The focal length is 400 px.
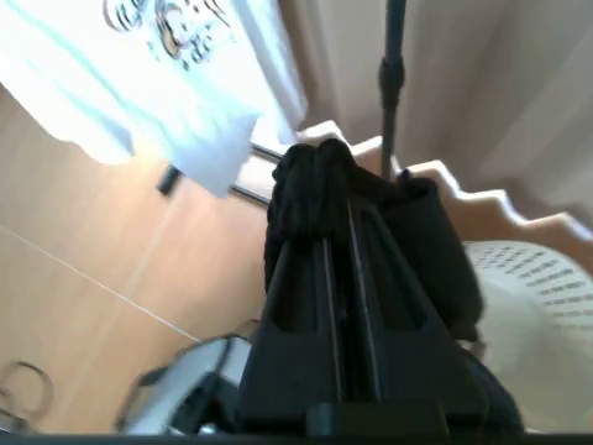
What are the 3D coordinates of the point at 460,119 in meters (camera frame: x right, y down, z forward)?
(0.418, -0.263, 1.011)

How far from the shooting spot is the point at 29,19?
1.621 ft

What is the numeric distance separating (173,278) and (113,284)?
0.758 feet

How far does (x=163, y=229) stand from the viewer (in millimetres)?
1458

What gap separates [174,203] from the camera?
1473 millimetres

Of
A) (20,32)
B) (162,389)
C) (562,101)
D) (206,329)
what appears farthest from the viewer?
(206,329)

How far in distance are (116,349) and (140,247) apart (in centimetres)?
35.4

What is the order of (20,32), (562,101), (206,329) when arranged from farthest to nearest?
(206,329) > (562,101) > (20,32)

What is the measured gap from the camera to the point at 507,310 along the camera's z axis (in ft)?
3.85

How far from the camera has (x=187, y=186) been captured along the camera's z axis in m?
1.48

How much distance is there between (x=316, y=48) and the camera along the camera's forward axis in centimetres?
90.0

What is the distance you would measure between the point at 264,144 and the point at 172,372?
81.4 cm

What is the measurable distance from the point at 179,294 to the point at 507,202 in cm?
112.4

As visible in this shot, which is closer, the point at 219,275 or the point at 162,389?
the point at 162,389

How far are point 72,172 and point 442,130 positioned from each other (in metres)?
1.38

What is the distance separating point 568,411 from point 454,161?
69.7cm

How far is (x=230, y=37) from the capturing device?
765 millimetres

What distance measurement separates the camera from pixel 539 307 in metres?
1.13

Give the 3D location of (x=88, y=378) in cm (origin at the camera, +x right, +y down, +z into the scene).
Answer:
(-70.1, 52.7, 135.3)

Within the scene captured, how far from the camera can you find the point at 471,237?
49.46 inches

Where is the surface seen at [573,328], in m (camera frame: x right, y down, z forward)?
(0.713, 0.272, 1.006)
